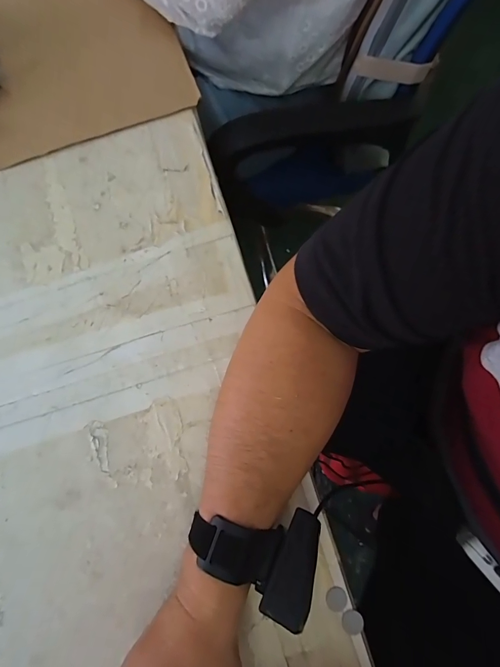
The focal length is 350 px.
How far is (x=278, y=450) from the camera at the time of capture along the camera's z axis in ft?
0.81

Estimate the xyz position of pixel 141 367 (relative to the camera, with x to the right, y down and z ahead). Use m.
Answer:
(-0.105, 0.033, 0.336)

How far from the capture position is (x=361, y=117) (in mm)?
475

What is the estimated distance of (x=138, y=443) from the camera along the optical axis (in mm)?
323

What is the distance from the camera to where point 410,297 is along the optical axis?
0.22 meters

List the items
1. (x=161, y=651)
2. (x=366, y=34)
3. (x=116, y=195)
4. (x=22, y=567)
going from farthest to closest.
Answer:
(x=366, y=34), (x=116, y=195), (x=22, y=567), (x=161, y=651)

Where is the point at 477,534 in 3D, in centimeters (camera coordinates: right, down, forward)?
(20.6, 18.2, 31.4)

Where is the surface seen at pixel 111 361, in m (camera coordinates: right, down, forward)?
(-0.136, 0.027, 0.339)

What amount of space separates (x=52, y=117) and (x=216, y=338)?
32.3 centimetres

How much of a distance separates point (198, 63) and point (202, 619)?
720 millimetres

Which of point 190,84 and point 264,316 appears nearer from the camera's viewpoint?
point 264,316

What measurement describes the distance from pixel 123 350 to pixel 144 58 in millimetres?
342

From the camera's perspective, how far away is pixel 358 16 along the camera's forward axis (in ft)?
1.55

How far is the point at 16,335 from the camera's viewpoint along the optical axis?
0.35 meters

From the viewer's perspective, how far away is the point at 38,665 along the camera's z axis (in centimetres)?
28.9

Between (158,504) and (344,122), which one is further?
(344,122)

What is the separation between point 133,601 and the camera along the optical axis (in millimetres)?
291

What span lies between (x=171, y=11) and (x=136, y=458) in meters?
0.49

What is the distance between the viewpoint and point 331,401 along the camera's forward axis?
26.4 cm

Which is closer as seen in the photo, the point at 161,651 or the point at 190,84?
the point at 161,651

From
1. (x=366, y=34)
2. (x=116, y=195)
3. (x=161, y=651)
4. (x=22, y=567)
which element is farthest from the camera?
(x=366, y=34)

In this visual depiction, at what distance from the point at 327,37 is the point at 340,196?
0.29 m

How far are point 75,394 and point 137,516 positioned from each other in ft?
0.42
